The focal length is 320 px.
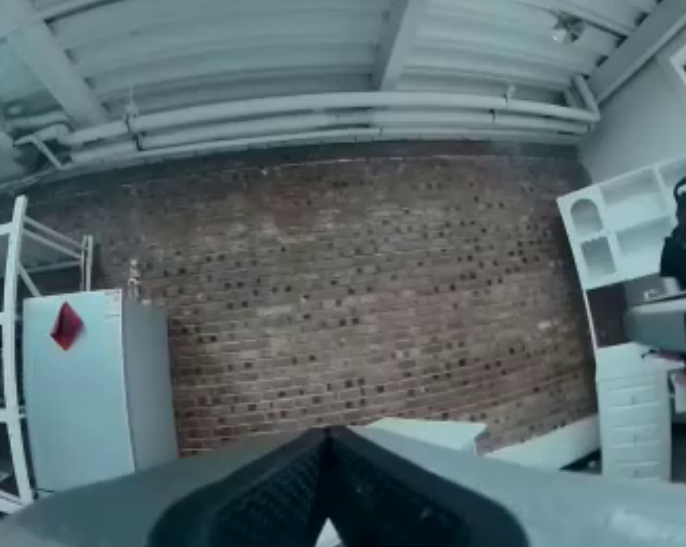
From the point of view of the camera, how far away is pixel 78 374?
3.182 feet

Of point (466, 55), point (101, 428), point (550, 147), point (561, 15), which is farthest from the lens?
point (550, 147)

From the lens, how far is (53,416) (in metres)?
0.908

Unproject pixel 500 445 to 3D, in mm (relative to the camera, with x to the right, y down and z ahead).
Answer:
(973, 1050, 1721)

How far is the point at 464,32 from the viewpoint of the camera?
1.594 meters

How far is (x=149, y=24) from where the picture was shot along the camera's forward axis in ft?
3.899

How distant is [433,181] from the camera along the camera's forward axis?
204.0cm

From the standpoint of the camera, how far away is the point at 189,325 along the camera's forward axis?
1.637 metres

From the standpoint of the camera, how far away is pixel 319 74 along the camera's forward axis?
181.0 centimetres

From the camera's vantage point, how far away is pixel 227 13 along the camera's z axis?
49.95 inches

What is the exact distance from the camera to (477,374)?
1.800 m

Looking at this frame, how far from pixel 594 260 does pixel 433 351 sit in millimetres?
1275

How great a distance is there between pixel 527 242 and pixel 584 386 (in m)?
1.095

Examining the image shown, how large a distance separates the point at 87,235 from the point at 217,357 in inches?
46.29

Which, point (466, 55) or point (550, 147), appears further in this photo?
point (550, 147)

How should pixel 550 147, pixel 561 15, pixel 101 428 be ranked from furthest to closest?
1. pixel 550 147
2. pixel 561 15
3. pixel 101 428

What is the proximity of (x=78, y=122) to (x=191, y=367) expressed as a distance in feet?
5.463

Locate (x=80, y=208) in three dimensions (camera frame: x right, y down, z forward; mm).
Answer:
(-1729, -429, 1673)

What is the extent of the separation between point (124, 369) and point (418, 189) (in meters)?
1.894

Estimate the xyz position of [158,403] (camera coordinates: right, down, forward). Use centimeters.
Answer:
(-86.6, 62.8, 129.8)

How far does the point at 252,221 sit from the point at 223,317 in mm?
594

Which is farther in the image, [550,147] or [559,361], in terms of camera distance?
[550,147]

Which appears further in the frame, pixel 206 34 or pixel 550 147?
pixel 550 147
